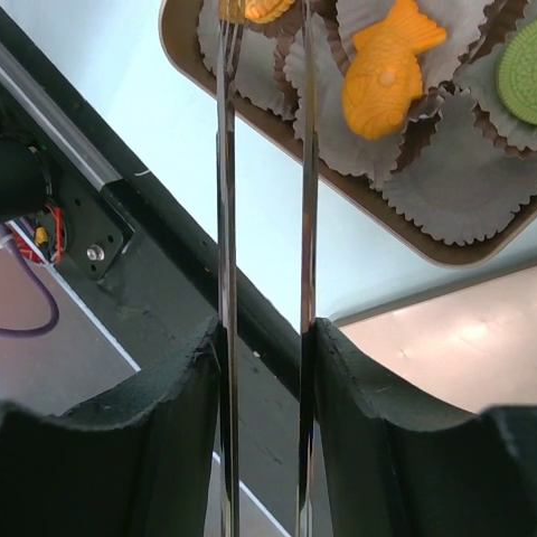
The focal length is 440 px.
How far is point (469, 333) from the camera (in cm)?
24.7
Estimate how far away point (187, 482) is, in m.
0.083
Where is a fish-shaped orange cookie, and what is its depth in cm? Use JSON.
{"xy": [384, 81], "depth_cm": 19.3}
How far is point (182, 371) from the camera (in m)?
0.094
